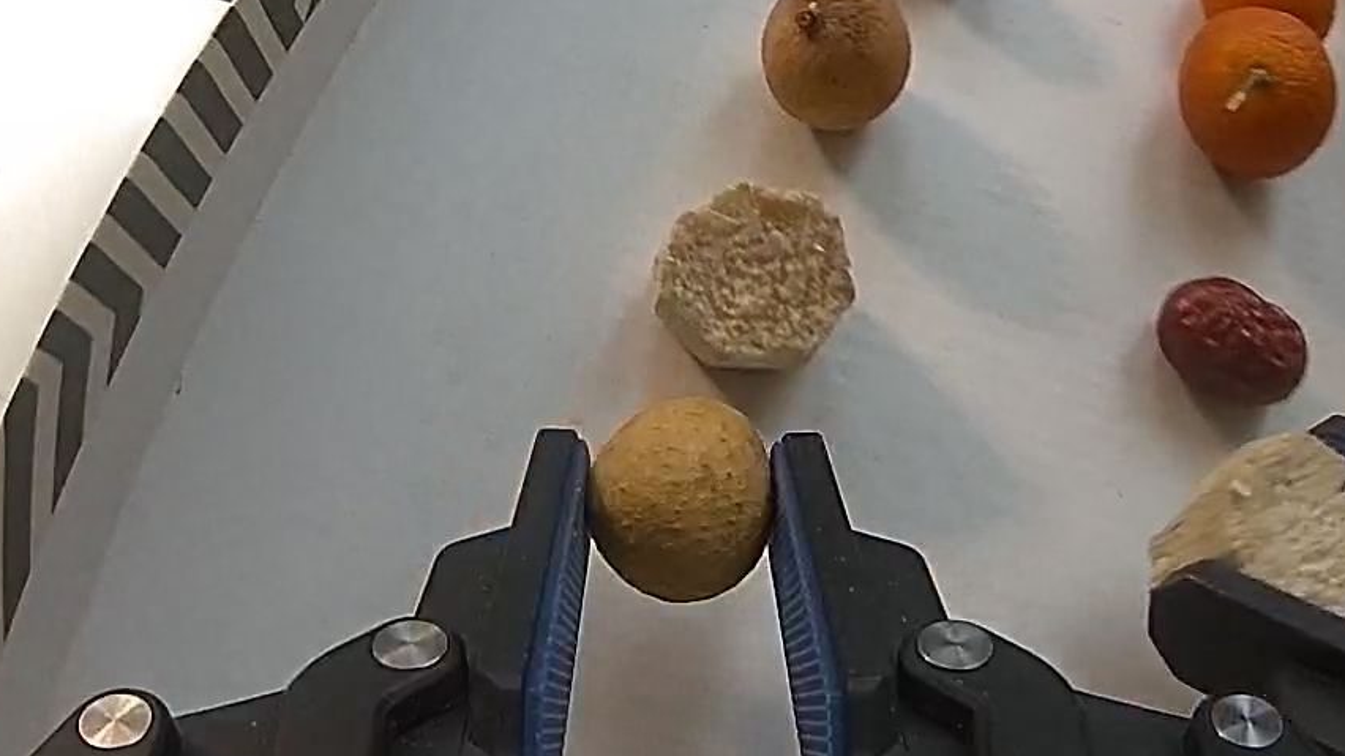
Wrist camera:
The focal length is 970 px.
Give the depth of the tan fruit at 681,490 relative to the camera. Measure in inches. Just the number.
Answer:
4.2
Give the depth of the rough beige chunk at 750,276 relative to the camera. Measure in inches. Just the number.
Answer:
5.5
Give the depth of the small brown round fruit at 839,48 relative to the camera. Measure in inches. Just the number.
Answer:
6.0
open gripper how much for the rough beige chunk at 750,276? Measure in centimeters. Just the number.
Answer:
2.8
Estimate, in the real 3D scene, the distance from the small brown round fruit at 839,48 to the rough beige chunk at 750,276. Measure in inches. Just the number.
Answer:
1.6
